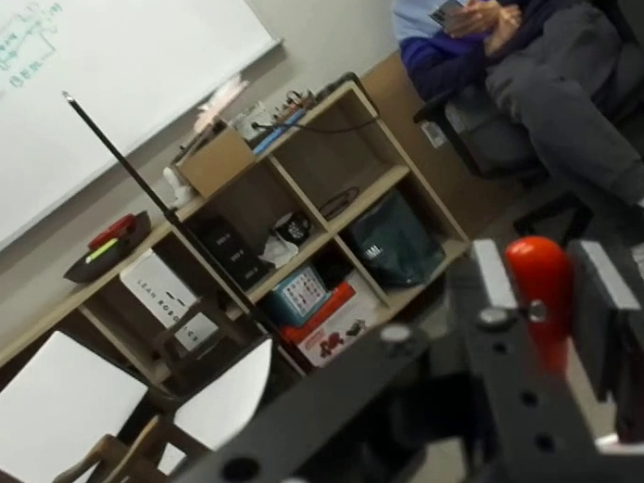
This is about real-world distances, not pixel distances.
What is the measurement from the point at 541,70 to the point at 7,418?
1.51 m

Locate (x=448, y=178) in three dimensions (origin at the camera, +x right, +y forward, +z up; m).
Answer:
(0.442, 2.320, 0.219)

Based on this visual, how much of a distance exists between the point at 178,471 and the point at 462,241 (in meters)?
1.21

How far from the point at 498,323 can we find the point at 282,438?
4.9 cm

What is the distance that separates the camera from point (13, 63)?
6.807 ft

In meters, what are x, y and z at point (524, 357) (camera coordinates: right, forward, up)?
(0.034, 0.110, -0.019)

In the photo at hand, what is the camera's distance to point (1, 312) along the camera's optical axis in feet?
7.17

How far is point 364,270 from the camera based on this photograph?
2179 millimetres

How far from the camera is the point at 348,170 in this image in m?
2.31

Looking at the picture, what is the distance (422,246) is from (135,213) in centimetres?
91.3

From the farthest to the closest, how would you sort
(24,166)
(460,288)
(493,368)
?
(24,166)
(460,288)
(493,368)

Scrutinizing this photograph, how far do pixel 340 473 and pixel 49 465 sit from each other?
5.782 feet

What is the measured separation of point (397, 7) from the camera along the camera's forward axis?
1.92m

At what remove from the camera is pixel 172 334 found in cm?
192.3

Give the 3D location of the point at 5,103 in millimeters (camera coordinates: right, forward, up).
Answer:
(-907, 2088, 403)

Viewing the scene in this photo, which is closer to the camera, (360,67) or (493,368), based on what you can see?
(493,368)

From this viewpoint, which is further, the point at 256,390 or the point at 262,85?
the point at 262,85

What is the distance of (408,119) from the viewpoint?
2.25m

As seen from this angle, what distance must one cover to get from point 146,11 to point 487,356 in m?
2.21

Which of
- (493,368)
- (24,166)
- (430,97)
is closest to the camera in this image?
(493,368)

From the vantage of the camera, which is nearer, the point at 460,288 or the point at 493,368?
the point at 493,368

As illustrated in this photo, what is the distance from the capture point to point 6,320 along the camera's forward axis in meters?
2.19

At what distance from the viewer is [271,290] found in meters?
2.13
